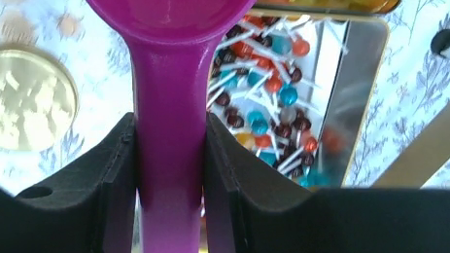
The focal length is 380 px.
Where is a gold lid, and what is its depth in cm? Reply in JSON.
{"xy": [16, 91], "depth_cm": 26.9}
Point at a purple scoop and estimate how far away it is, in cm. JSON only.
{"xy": [171, 9], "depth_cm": 10.7}
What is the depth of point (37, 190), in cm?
7.4
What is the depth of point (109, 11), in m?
0.103
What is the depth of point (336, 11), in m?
0.229
